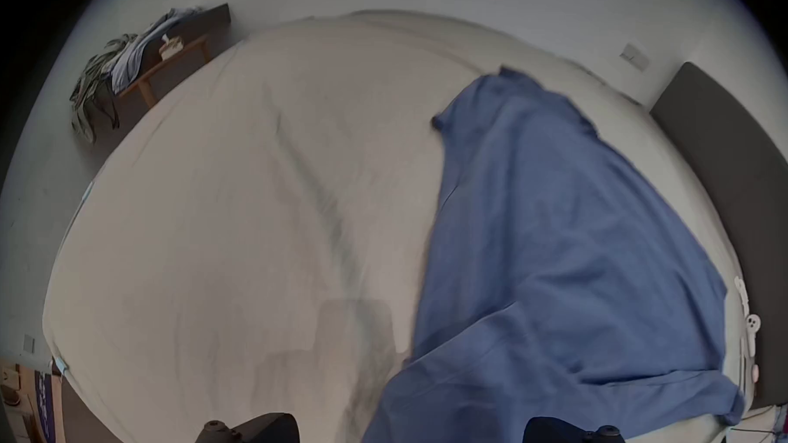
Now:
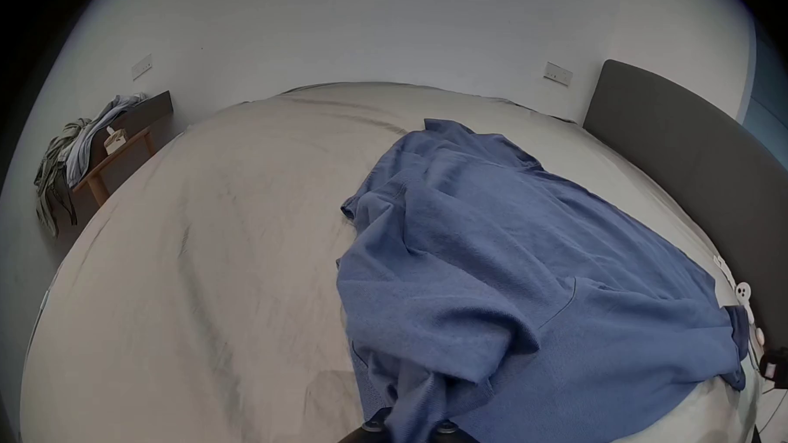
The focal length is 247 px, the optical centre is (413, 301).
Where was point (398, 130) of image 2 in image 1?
[474, 69]
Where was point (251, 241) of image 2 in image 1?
[350, 129]
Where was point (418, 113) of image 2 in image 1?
[493, 57]
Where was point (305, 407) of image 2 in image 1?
[398, 247]
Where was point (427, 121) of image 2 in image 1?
[503, 67]
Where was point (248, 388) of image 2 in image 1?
[349, 230]
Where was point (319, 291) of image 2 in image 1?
[414, 174]
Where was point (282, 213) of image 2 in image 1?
[377, 114]
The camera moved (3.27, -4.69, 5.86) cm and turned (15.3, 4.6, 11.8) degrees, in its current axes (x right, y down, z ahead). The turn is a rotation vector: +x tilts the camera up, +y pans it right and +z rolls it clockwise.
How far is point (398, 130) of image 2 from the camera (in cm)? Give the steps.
Same point in image 1: (474, 69)
Lens distortion: too large to triangulate
Depth by eye ≈ 38.5 cm
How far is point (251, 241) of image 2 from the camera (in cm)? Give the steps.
Same point in image 1: (350, 129)
Lens distortion: too large to triangulate
Depth by eye ≈ 19.6 cm
